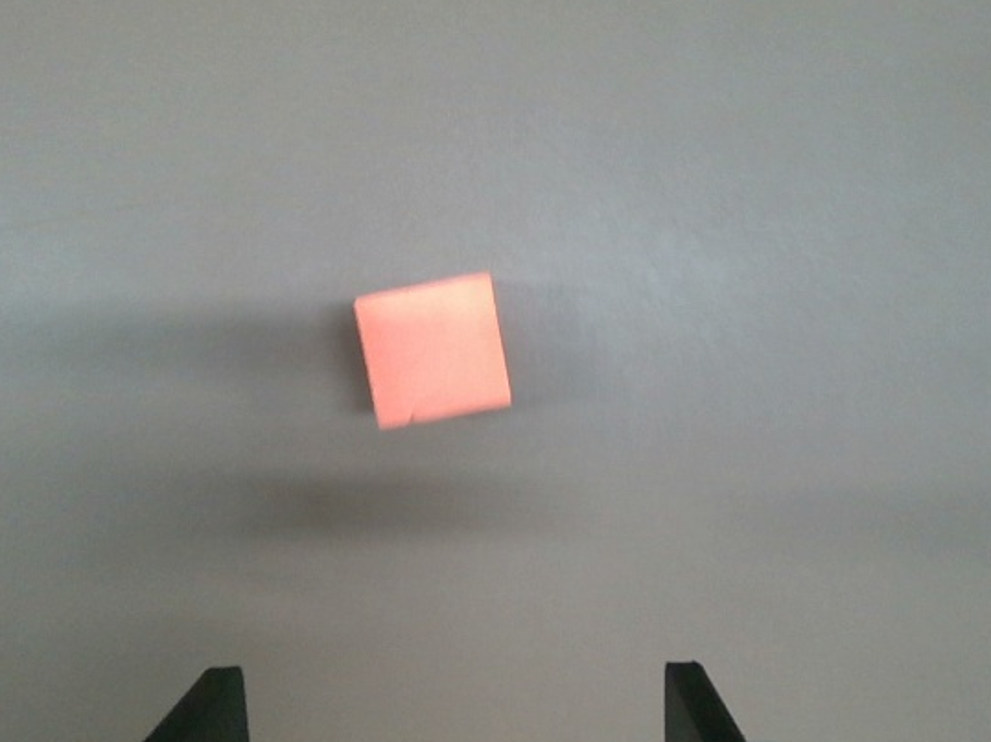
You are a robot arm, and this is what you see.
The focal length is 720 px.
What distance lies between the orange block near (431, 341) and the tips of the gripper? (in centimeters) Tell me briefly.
Distance is 19.1 centimeters.
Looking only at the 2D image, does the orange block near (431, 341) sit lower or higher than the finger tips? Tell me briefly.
In the 2D image, the orange block near (431, 341) appears higher than the finger tips.
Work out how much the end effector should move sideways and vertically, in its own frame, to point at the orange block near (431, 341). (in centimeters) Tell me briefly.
Go 2.0 centimeters left and 7.6 centimeters up.
